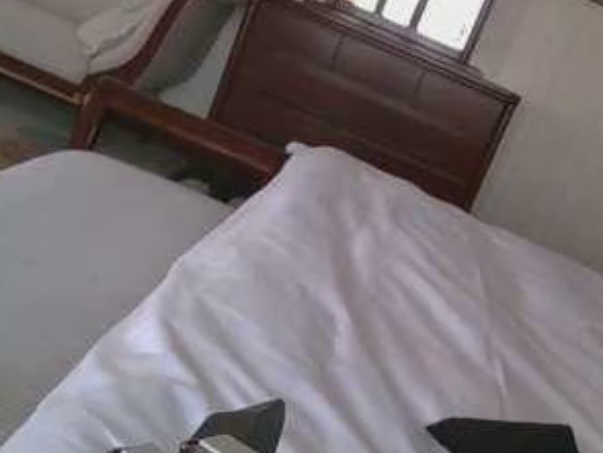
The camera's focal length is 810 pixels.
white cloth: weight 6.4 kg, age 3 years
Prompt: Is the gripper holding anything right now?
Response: Nothing that can be seen

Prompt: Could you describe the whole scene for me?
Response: A wrinkled white cloth fills much of the foreground, with a smooth pale surface to its left and two dark gripper fingers at the bottom edge. Behind it are a dark brown wooden panel, a wooden frame and a pale upholstered seat with some white fabric on it. The view is tilted, with a pale wall on the right and a bright barred opening at the top.

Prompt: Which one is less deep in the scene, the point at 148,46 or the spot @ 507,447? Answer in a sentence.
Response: The closer one is the spot @ 507,447.

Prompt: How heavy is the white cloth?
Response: 6.4 kg

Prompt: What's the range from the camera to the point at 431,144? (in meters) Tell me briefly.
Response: 3.3 meters, roughly.

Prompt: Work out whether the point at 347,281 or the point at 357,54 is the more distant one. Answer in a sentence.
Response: That would be the point at 357,54.

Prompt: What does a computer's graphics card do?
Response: It produces the images that are shown on the screen.

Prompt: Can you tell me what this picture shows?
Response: It shows a large white cloth spread out in front of dark gripper fingers, with dark wooden furniture behind it.

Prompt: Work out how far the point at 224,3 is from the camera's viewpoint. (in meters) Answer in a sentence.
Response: The depth is 3.3 meters.

